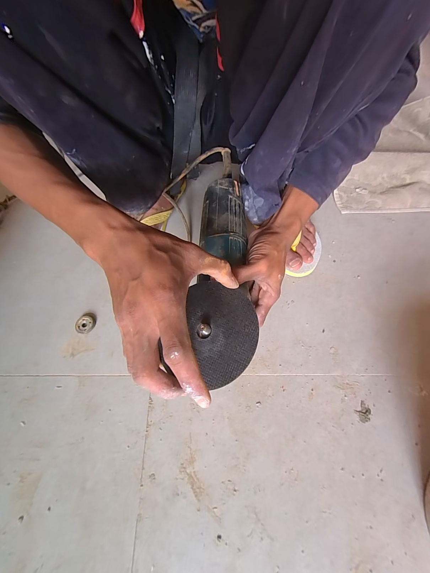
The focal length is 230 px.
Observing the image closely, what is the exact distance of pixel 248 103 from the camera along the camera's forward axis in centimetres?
19.4

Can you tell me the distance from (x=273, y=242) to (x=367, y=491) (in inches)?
13.32

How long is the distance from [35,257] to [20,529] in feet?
1.338

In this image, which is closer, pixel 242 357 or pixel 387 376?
pixel 242 357

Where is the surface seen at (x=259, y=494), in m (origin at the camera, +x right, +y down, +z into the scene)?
(0.057, 0.266, 0.293)

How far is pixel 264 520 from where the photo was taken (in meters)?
0.282

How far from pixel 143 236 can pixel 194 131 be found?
0.677ft

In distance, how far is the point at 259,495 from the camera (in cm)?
29.2

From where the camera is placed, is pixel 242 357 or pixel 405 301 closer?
pixel 242 357

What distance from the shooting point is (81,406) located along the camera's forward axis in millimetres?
337

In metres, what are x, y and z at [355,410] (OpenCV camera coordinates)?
(0.201, 0.179, 0.328)

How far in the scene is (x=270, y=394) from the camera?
339 millimetres

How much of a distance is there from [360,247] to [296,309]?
18.6 cm

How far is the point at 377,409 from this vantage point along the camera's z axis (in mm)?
327

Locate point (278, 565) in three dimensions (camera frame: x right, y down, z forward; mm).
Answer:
(74, 325, 266)

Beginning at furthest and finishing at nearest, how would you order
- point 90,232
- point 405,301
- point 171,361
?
point 405,301 → point 90,232 → point 171,361

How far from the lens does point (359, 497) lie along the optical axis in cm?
28.9

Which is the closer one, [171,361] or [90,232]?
[171,361]

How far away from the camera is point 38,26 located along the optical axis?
0.145 m

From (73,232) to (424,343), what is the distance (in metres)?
0.517

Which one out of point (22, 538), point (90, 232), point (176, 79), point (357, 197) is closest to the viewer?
point (90, 232)

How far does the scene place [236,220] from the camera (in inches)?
11.58

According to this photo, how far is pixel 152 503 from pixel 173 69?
20.28 inches
